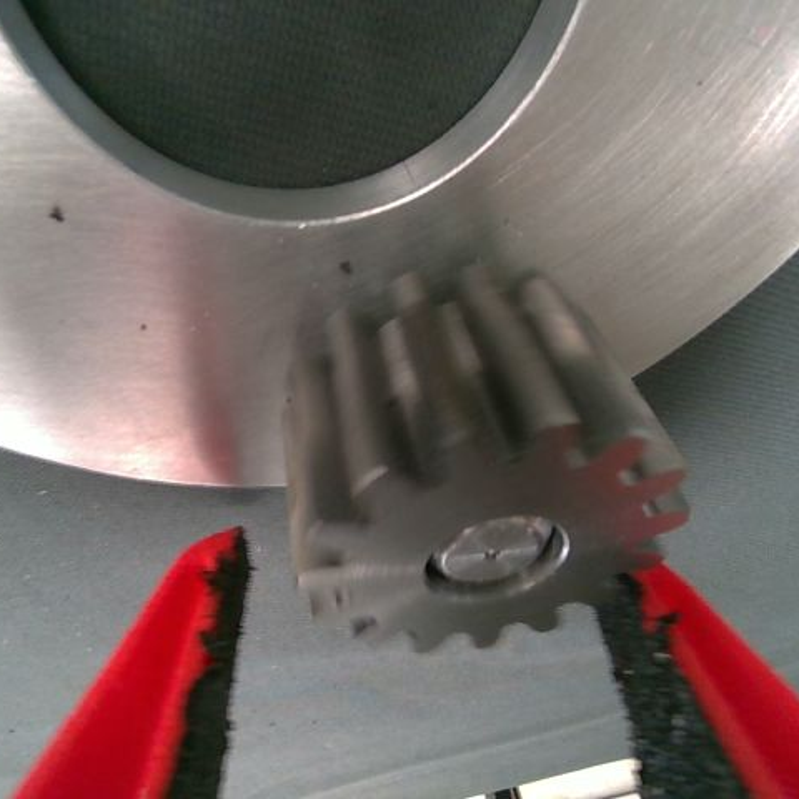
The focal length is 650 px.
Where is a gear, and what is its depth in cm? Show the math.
Position in the image: (485, 470)
Edge pixels: (293, 558), (620, 369)
Apparent span = √((620 - 293)² + (558 - 369)²) = 378 px
True span ≈ 4.1 cm
Distance from the camera = focal length × true span / apparent span = 650 × 4.1 / 378 = 7.1 cm
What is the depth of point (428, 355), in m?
0.071
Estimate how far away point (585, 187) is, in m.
0.067
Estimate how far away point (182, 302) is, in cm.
7.0
